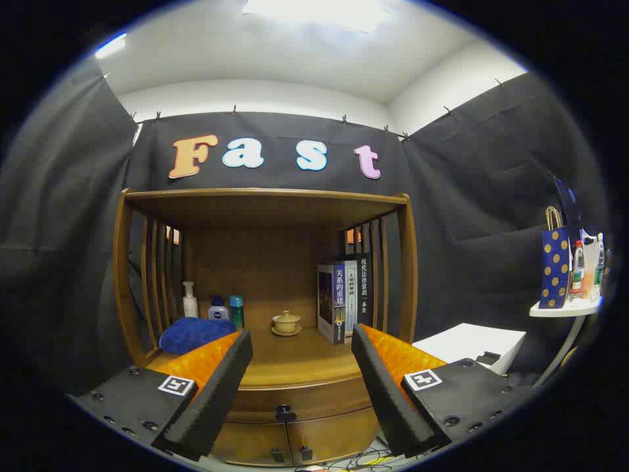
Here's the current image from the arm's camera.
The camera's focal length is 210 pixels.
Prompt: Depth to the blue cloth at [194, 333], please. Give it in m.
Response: Its depth is about 0.430 meters.

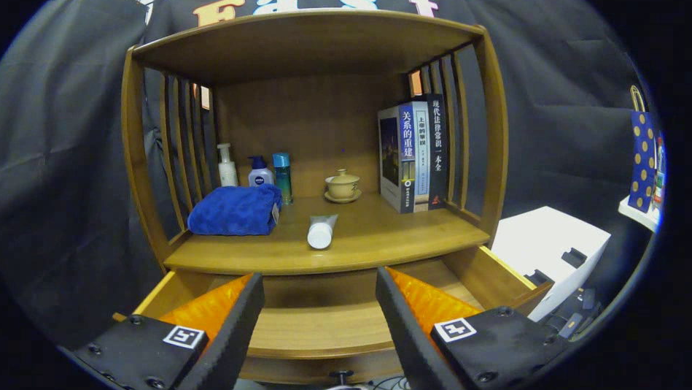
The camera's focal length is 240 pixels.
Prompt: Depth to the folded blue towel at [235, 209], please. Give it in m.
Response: Its depth is about 0.436 meters.

